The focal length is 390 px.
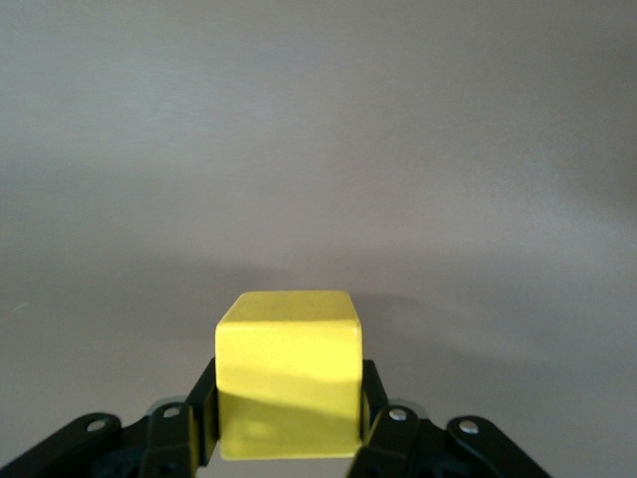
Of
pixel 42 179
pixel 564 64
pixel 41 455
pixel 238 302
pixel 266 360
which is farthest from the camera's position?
pixel 42 179

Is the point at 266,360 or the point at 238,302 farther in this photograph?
the point at 238,302

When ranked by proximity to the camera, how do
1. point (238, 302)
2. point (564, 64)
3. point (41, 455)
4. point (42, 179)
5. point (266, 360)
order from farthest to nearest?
point (42, 179) > point (564, 64) > point (238, 302) > point (266, 360) > point (41, 455)

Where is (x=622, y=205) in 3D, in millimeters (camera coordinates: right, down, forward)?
(173, -20, 219)

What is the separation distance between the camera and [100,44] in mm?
222

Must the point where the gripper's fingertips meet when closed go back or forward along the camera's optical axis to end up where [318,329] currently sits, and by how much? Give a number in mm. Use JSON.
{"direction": "back", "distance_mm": 33}

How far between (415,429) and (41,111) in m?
0.264

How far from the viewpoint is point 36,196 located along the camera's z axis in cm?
23.6

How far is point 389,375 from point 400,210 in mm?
103

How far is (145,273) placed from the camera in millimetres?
239

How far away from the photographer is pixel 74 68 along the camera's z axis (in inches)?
8.86

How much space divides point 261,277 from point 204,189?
0.063 metres

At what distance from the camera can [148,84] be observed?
22.4 cm

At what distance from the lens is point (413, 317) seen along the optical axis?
234 millimetres

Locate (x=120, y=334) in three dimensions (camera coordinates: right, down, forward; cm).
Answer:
(-12.8, 6.0, 24.5)

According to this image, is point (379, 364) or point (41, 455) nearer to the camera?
point (41, 455)

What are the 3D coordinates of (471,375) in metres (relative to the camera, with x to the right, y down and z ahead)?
(0.093, 0.084, 0.237)

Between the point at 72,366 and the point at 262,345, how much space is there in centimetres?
19.3

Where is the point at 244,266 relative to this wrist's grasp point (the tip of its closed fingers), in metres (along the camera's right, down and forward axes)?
(-0.036, -0.044, 0.071)

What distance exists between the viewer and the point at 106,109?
227 mm

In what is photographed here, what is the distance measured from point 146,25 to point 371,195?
163mm

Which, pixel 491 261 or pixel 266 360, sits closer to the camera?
pixel 266 360

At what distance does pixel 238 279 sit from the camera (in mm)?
236

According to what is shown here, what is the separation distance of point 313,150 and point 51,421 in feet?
0.817

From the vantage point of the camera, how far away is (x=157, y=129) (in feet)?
0.745

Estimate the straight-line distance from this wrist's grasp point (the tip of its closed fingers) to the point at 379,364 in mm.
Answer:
90

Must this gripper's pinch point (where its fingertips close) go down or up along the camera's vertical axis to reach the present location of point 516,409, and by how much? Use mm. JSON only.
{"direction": "down", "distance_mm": 46}
